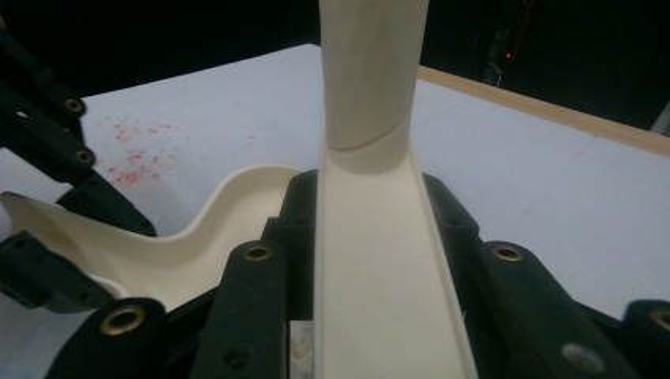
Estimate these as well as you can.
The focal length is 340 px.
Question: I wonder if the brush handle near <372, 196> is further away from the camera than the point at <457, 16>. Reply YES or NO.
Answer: NO.

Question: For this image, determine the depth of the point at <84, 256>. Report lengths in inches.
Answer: ~5.6 in.

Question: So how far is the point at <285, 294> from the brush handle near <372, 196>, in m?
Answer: ~0.037 m.

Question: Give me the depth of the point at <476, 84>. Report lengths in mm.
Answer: ~453 mm.

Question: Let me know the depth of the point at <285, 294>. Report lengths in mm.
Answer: ~61 mm.

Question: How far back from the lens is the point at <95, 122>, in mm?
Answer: ~314 mm.

